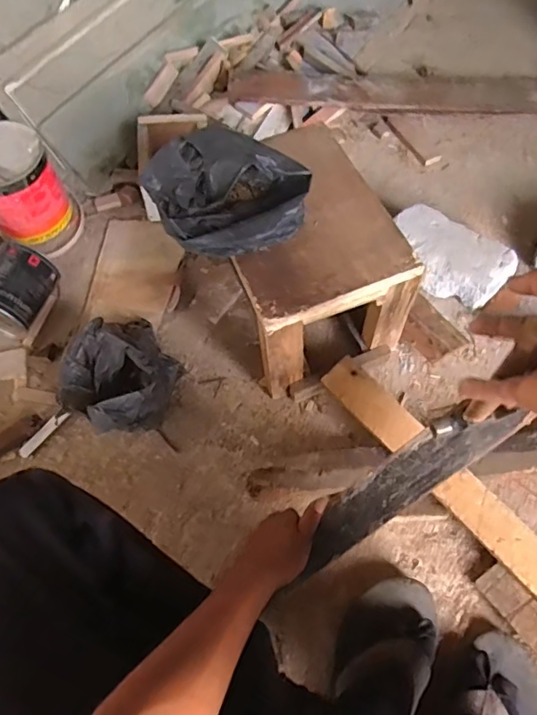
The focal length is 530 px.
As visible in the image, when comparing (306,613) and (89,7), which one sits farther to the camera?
(89,7)

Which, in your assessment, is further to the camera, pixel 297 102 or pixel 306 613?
pixel 297 102

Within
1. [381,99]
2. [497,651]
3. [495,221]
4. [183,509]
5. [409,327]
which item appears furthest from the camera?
[381,99]

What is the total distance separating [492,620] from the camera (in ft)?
2.19

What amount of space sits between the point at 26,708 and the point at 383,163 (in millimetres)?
1040

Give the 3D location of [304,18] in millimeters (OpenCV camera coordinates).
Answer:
(89, -841, 1309)

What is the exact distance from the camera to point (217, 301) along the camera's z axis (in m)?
0.93

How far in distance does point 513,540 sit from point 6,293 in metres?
0.82

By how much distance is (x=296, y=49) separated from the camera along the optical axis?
1253 mm

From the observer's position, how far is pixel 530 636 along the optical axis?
2.115 ft

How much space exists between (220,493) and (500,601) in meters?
0.39

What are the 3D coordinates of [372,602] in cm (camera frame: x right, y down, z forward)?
(13.2, 31.2, 67.4)

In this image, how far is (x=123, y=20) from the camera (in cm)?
109.0

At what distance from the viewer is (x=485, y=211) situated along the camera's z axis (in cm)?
102.2

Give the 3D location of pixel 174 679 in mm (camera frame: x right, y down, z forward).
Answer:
(-67, 229, 376)

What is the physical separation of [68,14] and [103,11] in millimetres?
76

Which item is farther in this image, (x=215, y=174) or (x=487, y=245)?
(x=487, y=245)

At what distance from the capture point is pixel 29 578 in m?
0.46

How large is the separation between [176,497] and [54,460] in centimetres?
19.8

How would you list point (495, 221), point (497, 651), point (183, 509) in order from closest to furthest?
point (497, 651), point (183, 509), point (495, 221)

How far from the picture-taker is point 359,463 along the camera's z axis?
0.75 meters

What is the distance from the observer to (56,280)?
92.9 centimetres

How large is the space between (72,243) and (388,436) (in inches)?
27.01
